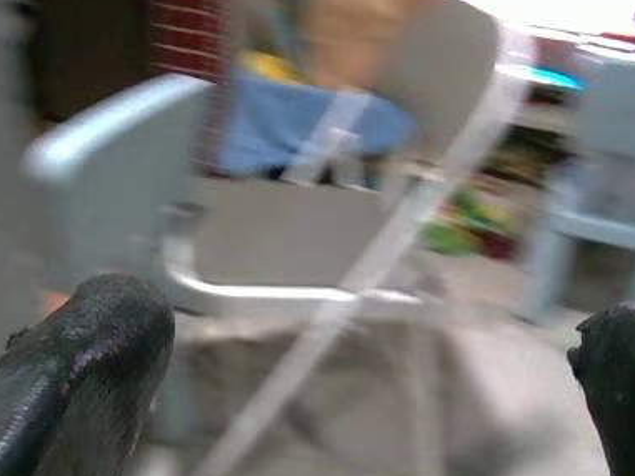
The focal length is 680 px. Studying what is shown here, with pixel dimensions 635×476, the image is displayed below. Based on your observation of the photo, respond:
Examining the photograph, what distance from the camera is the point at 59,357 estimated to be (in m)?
0.070

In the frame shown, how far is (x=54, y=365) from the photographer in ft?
0.226

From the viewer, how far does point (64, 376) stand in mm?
68

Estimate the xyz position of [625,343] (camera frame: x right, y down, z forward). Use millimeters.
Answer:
(41, 14, 90)

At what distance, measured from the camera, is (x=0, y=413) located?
6.2 centimetres

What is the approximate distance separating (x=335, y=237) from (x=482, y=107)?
0.286m

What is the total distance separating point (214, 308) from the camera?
0.841 metres

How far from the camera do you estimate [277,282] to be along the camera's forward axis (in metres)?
0.862

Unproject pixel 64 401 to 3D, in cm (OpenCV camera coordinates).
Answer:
(-2.5, 1.6, 6.6)

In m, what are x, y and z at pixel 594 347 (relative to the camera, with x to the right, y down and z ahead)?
(0.041, 0.016, 0.100)

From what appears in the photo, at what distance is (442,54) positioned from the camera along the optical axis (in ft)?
3.088

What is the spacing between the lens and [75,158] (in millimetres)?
629

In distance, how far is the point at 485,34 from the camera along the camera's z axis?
87.3 centimetres
